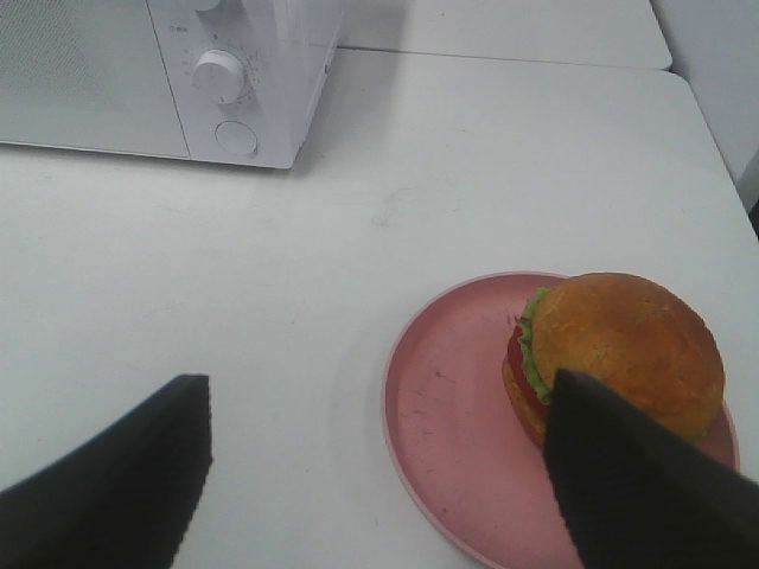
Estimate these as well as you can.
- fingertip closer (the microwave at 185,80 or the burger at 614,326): the burger
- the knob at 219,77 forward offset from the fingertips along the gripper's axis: 0.367 m
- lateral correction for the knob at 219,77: 0.112 m left
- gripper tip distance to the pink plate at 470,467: 0.265 m
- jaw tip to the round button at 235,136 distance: 0.429 m
